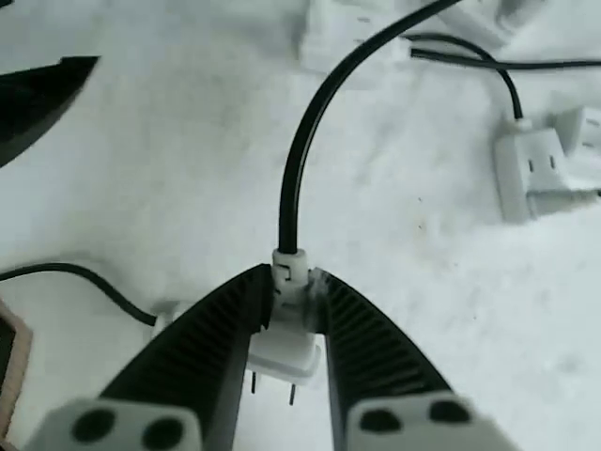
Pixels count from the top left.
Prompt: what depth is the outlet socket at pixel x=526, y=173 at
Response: roughly 0.22 m

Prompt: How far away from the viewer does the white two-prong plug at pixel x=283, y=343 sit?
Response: roughly 0.13 m

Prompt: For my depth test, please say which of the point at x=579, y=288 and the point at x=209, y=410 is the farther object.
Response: the point at x=579, y=288

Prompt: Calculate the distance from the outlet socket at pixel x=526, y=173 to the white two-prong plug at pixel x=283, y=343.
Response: roughly 0.16 m

